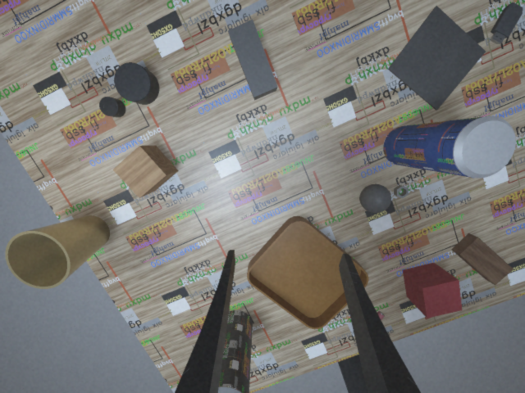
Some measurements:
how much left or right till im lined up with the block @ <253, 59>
3.1 cm to the left

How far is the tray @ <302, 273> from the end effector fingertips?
approximately 28.8 cm

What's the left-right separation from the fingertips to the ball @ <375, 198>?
12.9 cm to the right

